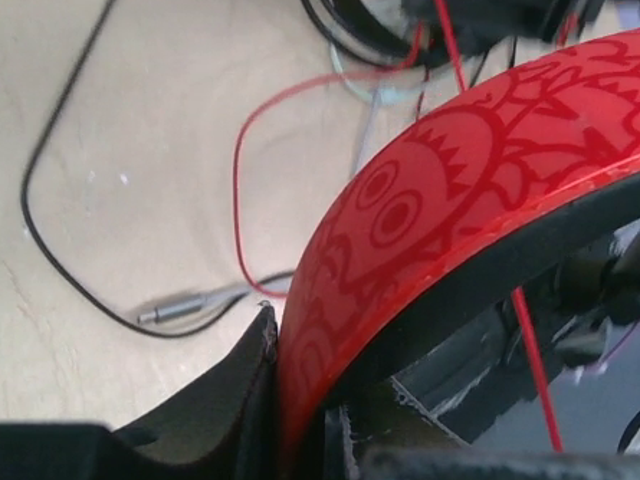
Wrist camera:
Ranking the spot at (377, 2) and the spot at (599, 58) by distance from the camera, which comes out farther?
The spot at (377, 2)
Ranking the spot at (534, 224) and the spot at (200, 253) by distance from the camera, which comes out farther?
The spot at (200, 253)
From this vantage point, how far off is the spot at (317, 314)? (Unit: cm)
9.4cm
